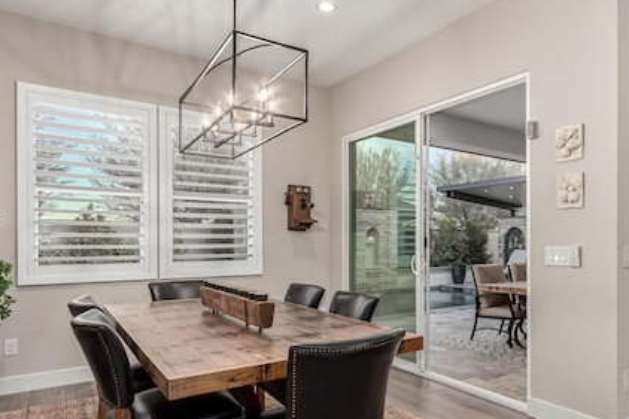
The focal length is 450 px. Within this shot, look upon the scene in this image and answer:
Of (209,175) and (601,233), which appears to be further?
(209,175)

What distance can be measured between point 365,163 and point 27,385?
11.7 ft

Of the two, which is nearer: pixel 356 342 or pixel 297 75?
pixel 356 342

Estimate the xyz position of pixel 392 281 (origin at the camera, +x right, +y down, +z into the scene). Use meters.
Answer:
(0.79, 0.72, 4.40)

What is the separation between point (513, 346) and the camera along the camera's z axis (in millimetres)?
4763

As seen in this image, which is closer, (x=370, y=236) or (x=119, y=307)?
(x=119, y=307)

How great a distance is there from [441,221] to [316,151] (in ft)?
15.3

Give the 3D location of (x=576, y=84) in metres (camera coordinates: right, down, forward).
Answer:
(1.63, -0.78, 2.70)

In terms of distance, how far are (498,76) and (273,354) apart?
261 centimetres

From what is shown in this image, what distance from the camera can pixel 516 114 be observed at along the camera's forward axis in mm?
5967

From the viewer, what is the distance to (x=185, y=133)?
461 centimetres

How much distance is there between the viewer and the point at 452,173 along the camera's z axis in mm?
8822

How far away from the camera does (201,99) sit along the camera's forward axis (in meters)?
4.72

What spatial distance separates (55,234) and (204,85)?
191 centimetres

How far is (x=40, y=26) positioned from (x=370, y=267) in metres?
3.57

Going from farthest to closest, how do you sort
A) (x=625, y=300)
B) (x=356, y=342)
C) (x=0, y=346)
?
1. (x=0, y=346)
2. (x=625, y=300)
3. (x=356, y=342)

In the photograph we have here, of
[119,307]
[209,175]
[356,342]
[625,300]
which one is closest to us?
[356,342]

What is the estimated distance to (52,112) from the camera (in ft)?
13.4

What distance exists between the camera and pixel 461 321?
6.62 m

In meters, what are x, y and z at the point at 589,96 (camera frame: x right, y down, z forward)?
(1.67, -0.68, 2.62)

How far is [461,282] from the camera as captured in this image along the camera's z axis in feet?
29.2

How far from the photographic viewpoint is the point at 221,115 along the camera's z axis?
272 cm

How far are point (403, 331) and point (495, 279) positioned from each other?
4.09 metres
